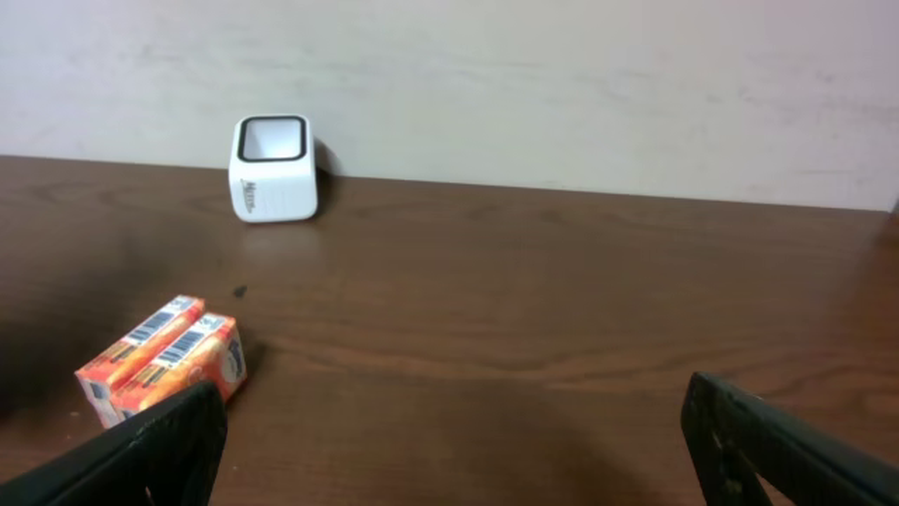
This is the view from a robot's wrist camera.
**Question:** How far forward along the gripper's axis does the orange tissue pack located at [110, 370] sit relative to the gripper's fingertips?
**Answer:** 123 mm

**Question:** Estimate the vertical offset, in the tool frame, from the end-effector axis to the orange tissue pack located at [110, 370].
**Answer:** Down by 89 mm

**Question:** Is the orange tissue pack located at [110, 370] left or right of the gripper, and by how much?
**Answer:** Left by 183 mm

